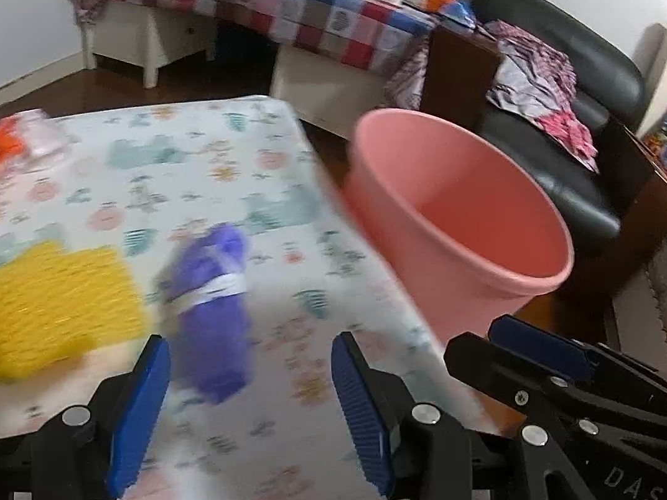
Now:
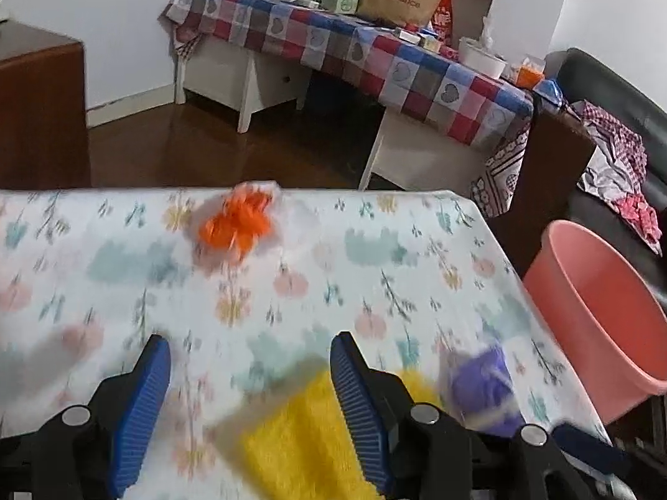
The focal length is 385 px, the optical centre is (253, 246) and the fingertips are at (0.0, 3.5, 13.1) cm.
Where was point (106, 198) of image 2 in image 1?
out of view
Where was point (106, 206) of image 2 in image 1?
out of view
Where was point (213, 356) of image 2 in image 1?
out of view
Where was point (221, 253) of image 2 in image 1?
out of view
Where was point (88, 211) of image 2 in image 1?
out of view
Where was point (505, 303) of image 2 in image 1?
[294, 194]
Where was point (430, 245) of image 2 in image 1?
[210, 144]
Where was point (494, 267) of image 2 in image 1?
[287, 158]
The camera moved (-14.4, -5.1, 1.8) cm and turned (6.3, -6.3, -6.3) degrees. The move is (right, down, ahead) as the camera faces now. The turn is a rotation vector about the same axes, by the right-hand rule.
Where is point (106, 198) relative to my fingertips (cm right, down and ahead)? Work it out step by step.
Match in image 1: out of view, so can't triangulate
Estimated depth ≈ 25.9 cm
Right of the camera ≈ -10.5 cm
Down from the camera ≈ -3.5 cm
From the fingertips = (right, down, depth) - fingertips = (-10.5, -3.5, 25.9) - (0.0, 3.5, 13.1) = (-10.5, -7.0, 12.8) cm
Between the fingers? no
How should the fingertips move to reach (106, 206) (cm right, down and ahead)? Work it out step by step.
Match in image 1: out of view, so can't triangulate
Estimated depth ≈ 25.6 cm
Right of the camera ≈ -10.4 cm
Down from the camera ≈ -2.8 cm
From the fingertips = (right, down, depth) - fingertips = (-10.4, -2.8, 25.6) - (0.0, 3.5, 13.1) = (-10.4, -6.3, 12.5) cm
Between the fingers? no
